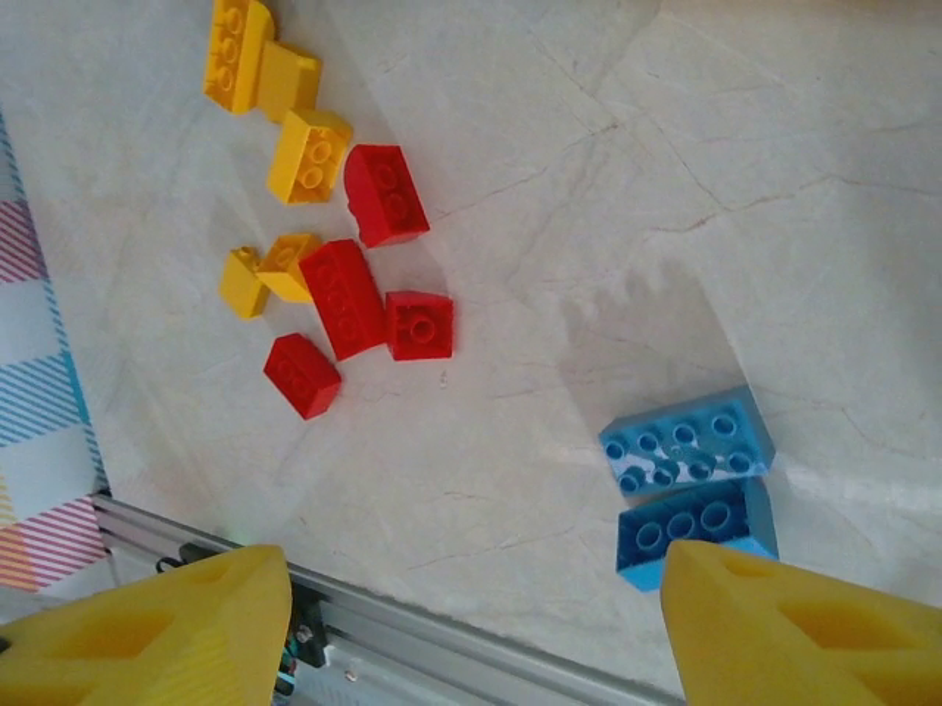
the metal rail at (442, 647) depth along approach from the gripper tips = 19 cm
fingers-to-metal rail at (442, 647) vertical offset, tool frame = down 28 cm
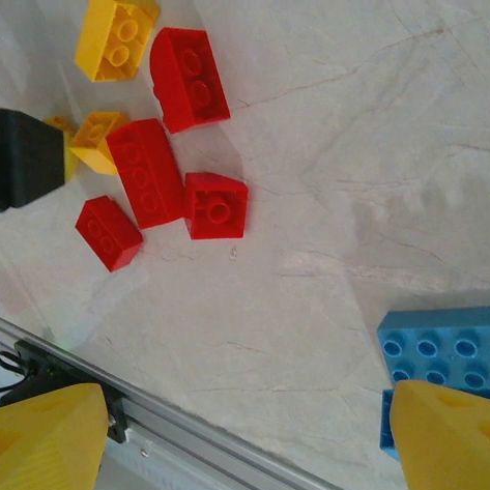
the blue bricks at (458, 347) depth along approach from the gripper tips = 7 cm
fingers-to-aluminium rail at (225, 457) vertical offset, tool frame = down 24 cm
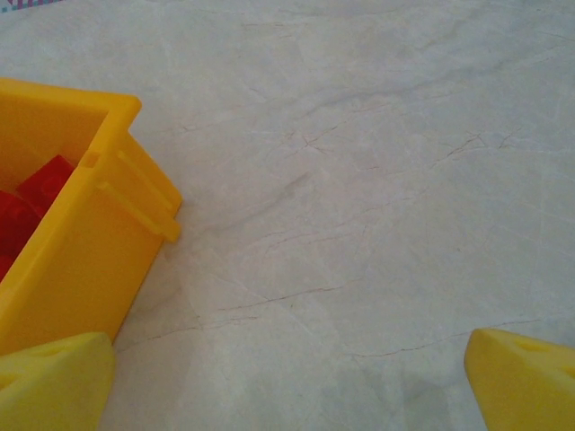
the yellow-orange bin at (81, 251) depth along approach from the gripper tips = 5 cm
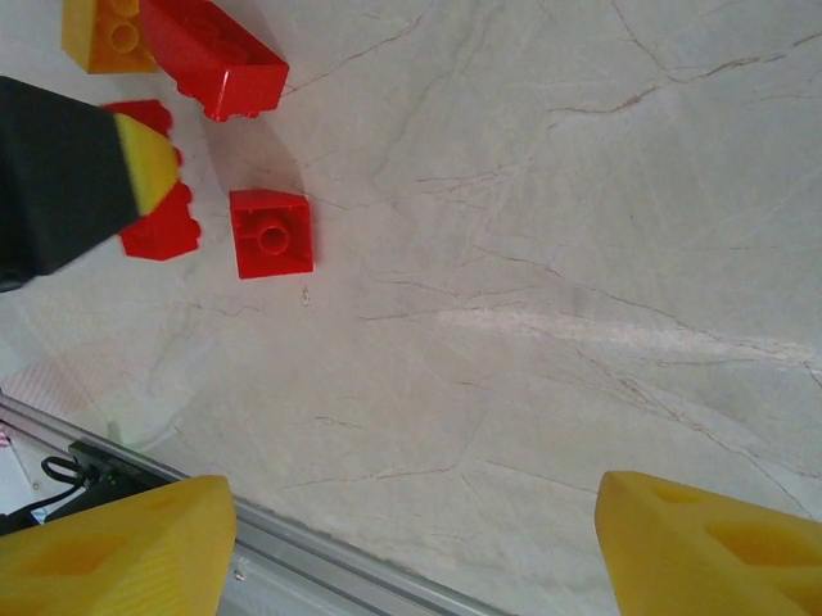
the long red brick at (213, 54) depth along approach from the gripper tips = 13 cm
